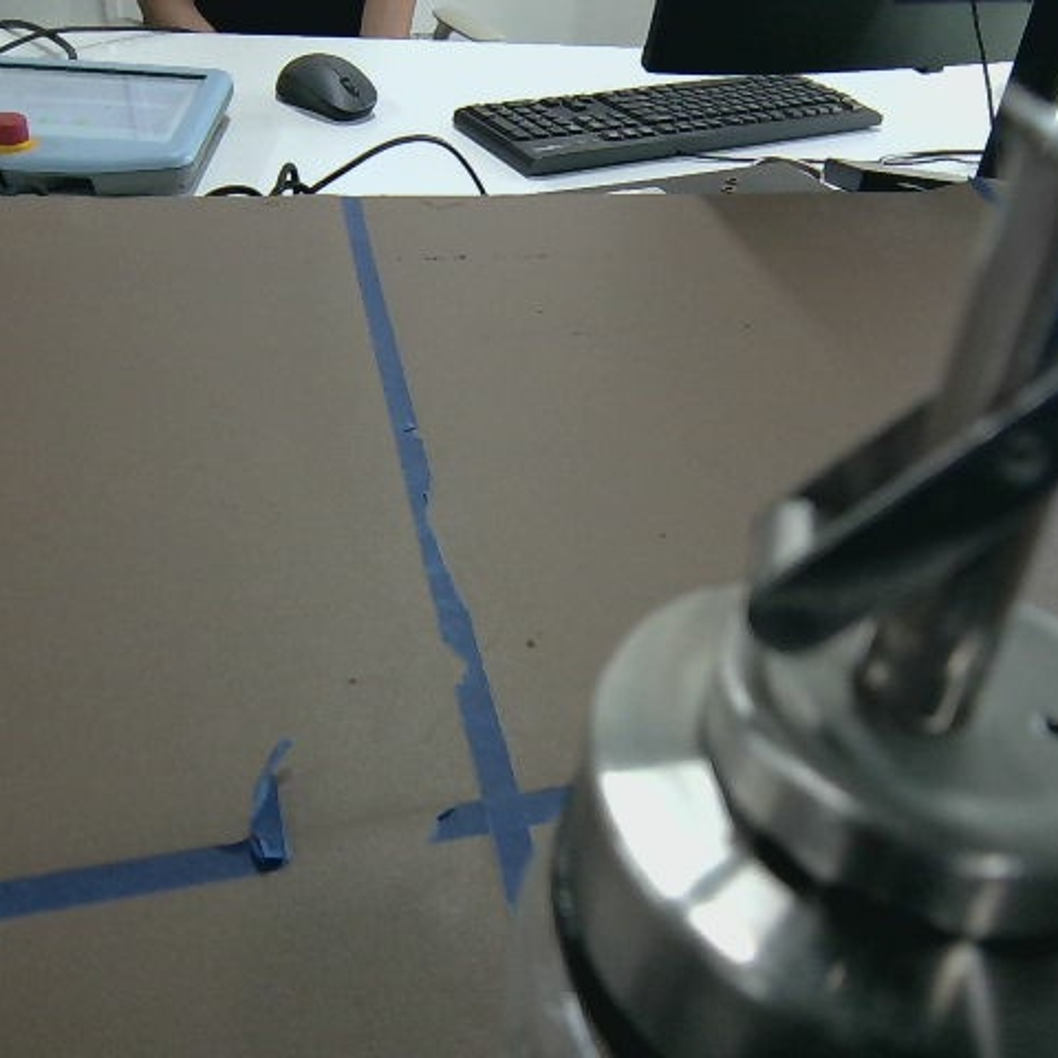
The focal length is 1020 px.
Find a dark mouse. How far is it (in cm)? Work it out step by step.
Position in the image: (329, 84)
Edge pixels: (283, 68), (373, 105)
Span in pixels = √((373 - 283)² + (105 - 68)²) = 97 px
Physical span ≈ 9.4 cm
Depth = focal length × physical span / span in pixels = 1020 × 9.4 / 97 = 98.8 cm
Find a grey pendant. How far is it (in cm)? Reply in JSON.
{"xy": [42, 111], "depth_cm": 80.4}
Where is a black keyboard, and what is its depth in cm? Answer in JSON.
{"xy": [675, 115], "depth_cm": 98.6}
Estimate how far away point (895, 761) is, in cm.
13.2
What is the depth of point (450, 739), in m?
0.28
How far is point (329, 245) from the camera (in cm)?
51.2
